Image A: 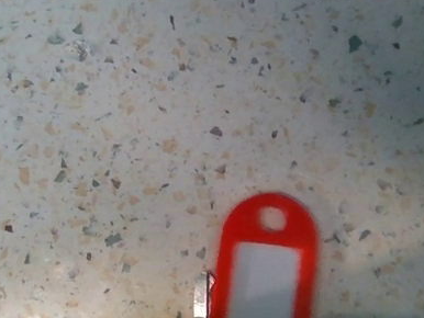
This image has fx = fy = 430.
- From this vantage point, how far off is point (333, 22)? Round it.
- about 4 inches
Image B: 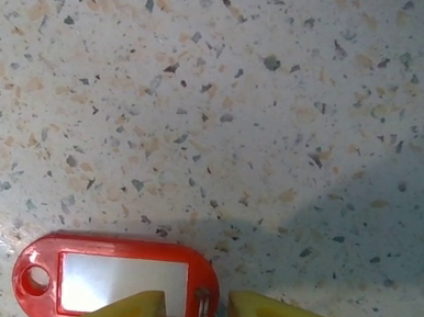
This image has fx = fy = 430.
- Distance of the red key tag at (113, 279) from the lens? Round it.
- about 4 inches
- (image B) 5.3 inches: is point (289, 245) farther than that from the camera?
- no
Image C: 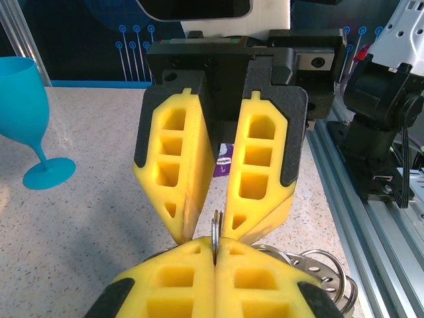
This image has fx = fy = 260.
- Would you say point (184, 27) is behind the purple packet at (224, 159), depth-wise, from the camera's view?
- no
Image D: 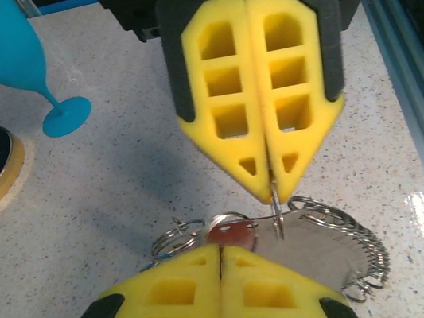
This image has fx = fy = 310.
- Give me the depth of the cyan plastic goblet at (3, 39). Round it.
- about 12 inches
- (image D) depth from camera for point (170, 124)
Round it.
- about 15 inches
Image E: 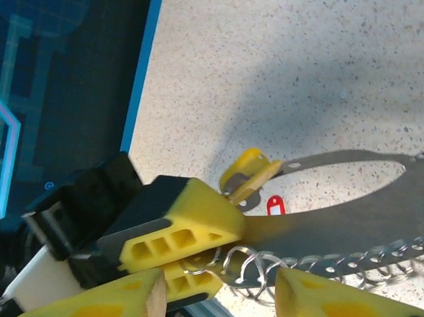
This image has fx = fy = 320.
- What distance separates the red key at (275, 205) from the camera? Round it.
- about 14 inches
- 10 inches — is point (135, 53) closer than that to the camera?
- no
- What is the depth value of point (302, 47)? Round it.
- about 15 inches
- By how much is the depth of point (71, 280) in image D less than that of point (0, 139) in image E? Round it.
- 12 inches
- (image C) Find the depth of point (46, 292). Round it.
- about 10 inches
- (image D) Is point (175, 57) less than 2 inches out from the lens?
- no
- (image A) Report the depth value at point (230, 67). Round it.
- about 4 inches
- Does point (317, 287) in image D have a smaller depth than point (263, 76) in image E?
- yes
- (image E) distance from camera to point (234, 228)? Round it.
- about 6 inches
